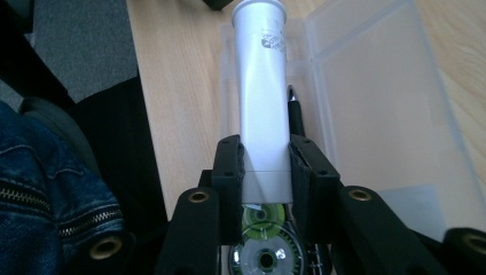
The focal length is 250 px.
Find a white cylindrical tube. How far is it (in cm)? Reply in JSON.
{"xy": [264, 86], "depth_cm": 10.7}
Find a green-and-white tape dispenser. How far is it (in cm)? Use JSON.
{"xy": [264, 237], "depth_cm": 15.3}
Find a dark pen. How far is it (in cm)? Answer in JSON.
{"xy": [295, 112], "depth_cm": 18.9}
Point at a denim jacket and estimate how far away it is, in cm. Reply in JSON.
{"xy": [39, 189], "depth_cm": 19.0}
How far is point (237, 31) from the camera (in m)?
0.124
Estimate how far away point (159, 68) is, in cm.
21.9
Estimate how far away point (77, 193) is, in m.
0.214
